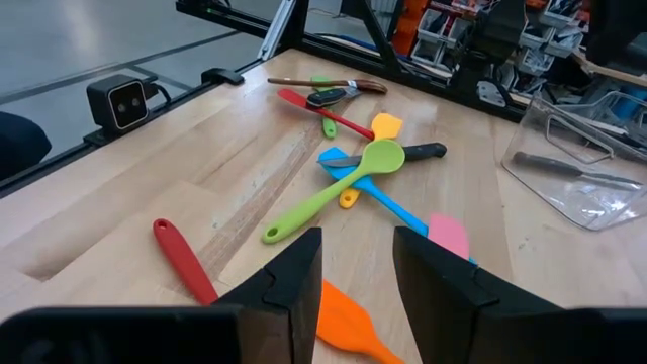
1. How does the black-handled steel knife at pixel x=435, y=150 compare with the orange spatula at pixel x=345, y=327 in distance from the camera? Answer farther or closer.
farther
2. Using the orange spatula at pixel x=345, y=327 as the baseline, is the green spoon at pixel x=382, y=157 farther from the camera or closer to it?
farther
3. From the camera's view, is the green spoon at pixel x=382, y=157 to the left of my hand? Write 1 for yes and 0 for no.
0
